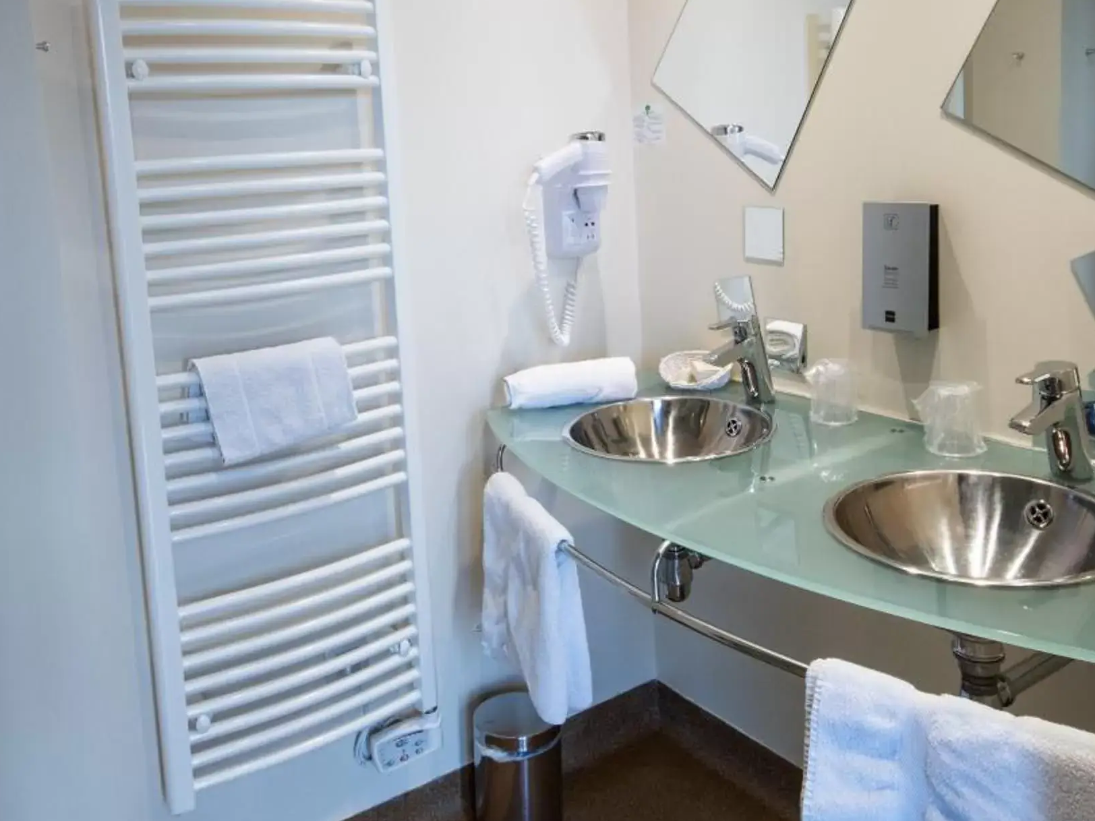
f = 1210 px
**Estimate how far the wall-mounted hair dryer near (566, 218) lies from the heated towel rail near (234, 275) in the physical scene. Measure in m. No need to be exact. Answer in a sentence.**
A string stretched from the heated towel rail near (234, 275) to the wall-mounted hair dryer near (566, 218) would measure 0.7 m.

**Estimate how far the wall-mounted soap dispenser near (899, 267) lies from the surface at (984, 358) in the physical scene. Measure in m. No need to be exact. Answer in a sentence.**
A string stretched from the surface at (984, 358) to the wall-mounted soap dispenser near (899, 267) would measure 0.2 m.

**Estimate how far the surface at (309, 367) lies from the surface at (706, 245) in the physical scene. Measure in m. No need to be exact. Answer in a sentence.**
A string stretched from the surface at (706, 245) to the surface at (309, 367) would measure 0.8 m.

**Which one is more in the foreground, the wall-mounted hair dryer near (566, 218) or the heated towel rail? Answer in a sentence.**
Comparing the wall-mounted hair dryer near (566, 218) and the heated towel rail, the smaller distance from the camera belongs to the heated towel rail.

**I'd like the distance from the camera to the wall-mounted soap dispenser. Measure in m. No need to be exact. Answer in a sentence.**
The wall-mounted soap dispenser sits 2.0 m from the camera.

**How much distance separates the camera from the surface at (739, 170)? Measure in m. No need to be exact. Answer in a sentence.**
Judging by eye, the surface at (739, 170) is 2.3 m from the camera.

